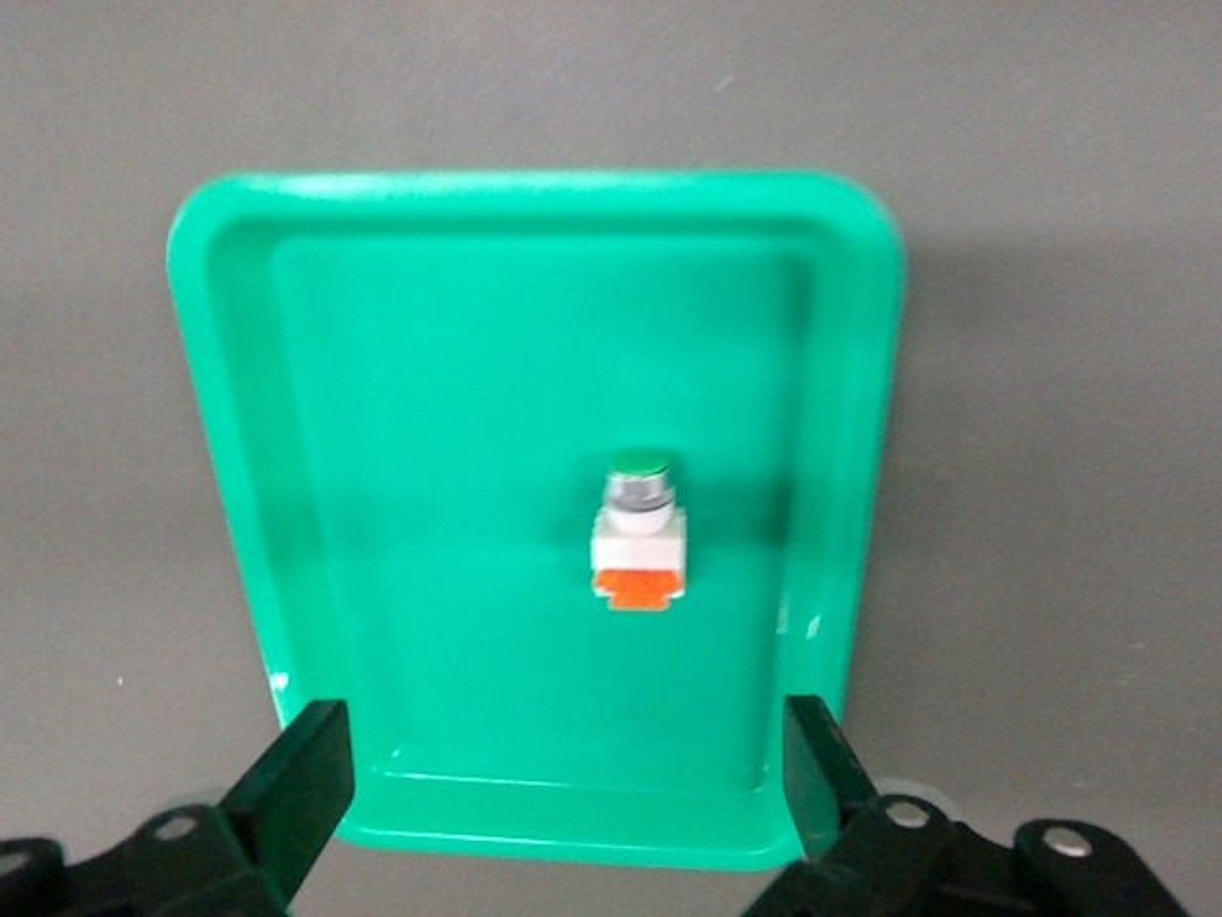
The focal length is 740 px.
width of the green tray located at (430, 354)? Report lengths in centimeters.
26.4 centimeters
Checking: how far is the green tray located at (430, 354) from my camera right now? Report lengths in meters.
0.305 meters
